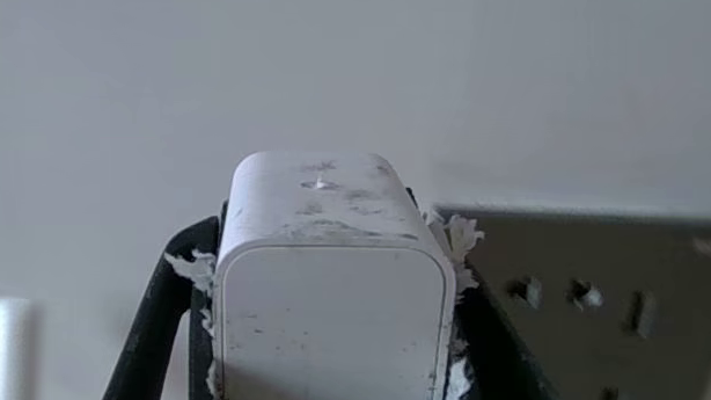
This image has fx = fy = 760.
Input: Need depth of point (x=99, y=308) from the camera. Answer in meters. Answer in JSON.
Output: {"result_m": 0.237}
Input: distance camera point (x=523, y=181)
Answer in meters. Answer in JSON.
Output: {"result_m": 0.230}
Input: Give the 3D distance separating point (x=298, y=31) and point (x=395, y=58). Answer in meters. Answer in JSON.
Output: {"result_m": 0.028}
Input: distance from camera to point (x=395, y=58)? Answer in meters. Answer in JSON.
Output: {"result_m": 0.219}
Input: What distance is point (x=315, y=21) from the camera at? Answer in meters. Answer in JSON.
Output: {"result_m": 0.215}
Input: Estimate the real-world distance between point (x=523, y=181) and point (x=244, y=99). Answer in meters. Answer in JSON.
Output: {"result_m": 0.085}
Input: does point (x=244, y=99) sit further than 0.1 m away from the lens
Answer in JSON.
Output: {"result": true}
